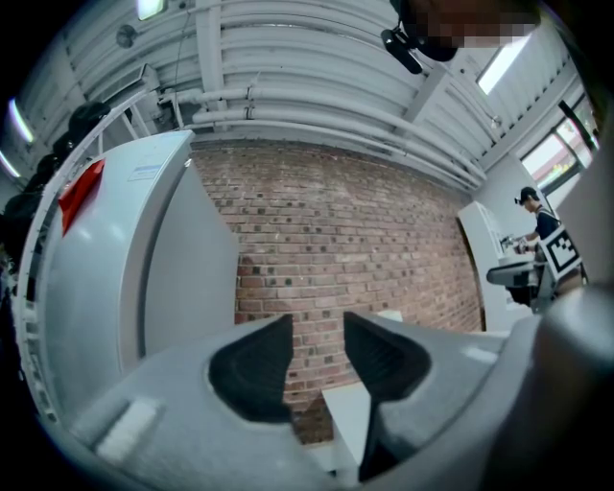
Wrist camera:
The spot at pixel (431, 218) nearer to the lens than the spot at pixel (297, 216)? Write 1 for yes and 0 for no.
0
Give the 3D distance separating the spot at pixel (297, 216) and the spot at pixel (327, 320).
The actual distance between the spot at pixel (297, 216) and the spot at pixel (327, 320) is close to 23.6 inches.
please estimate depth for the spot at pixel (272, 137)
The estimated depth of the spot at pixel (272, 137) from the camera is 44.1 inches.
